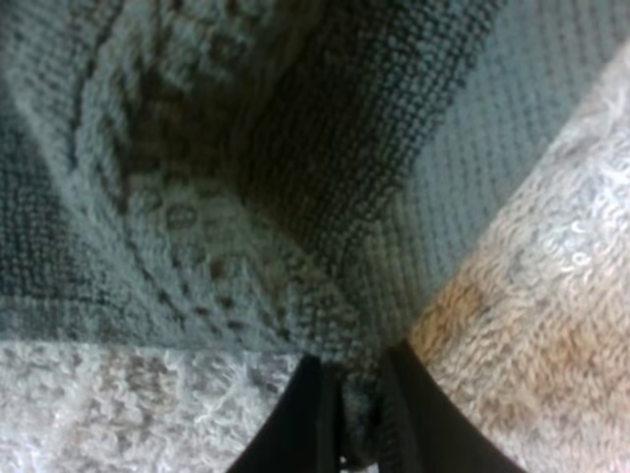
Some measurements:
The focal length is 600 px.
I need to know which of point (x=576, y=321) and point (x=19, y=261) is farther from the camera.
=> Point (x=576, y=321).
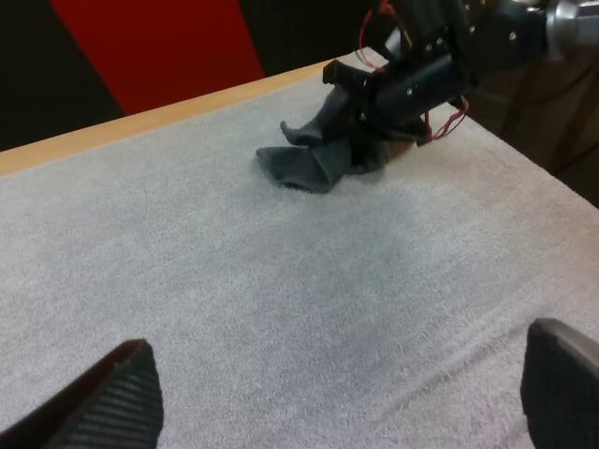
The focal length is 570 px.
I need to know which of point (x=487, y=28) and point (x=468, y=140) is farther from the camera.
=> Point (x=468, y=140).
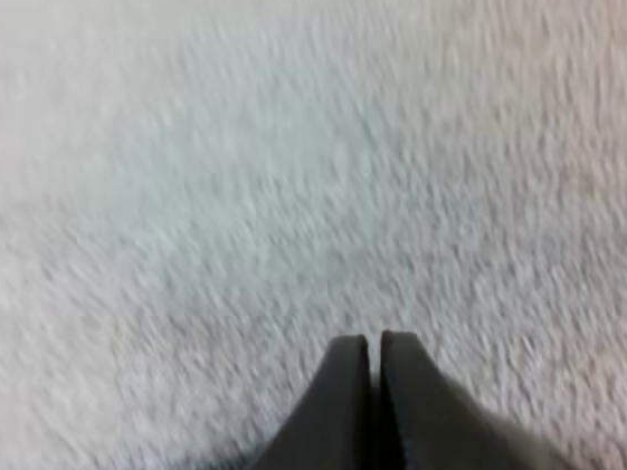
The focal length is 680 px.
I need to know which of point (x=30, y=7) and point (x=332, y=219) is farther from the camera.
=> Point (x=30, y=7).
